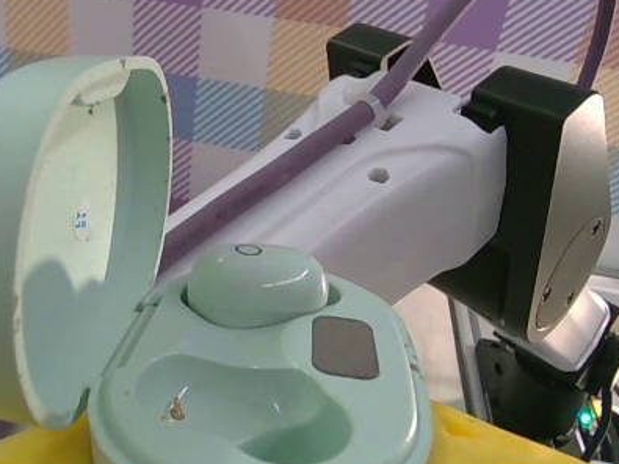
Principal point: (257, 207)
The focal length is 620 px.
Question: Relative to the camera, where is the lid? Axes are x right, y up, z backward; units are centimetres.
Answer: -2.6, 0.1, -7.9

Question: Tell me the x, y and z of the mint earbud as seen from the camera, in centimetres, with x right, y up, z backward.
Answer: -0.2, -1.1, -8.5

